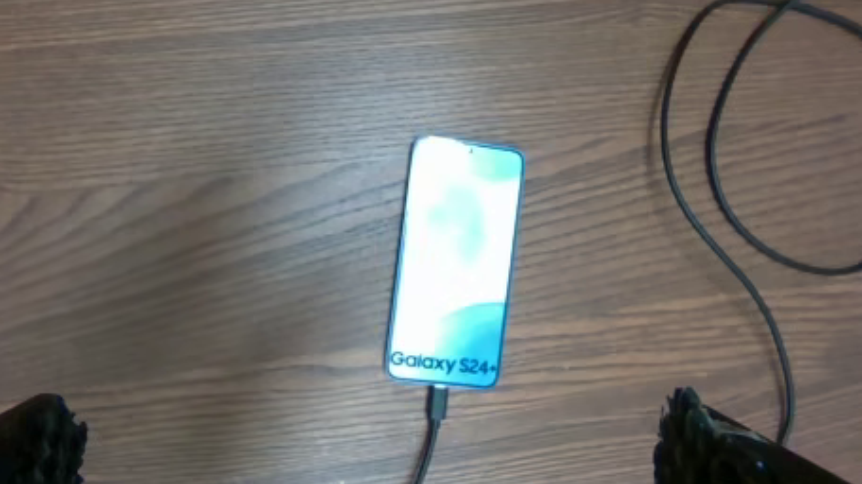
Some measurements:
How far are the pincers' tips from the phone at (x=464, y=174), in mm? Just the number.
317

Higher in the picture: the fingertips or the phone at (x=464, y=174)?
the phone at (x=464, y=174)

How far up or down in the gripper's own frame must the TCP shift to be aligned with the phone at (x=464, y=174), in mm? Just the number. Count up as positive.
-82

